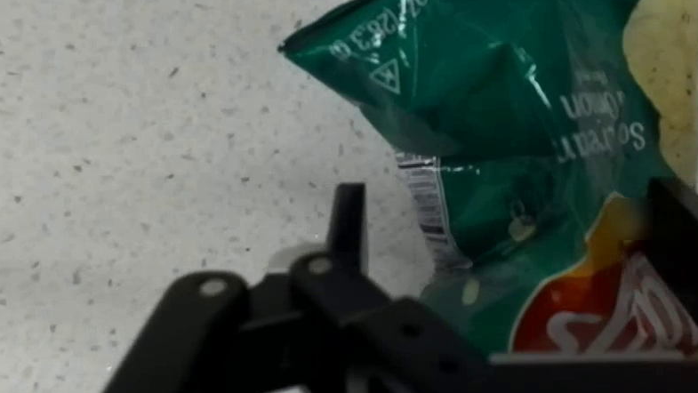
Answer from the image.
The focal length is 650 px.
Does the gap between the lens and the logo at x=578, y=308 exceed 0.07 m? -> Yes.
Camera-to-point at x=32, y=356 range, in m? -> 0.228
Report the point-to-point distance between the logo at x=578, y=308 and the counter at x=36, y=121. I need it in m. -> 0.163
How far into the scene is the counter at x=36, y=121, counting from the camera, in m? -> 0.201
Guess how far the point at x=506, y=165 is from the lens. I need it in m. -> 0.161
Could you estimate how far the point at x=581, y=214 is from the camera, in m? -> 0.143
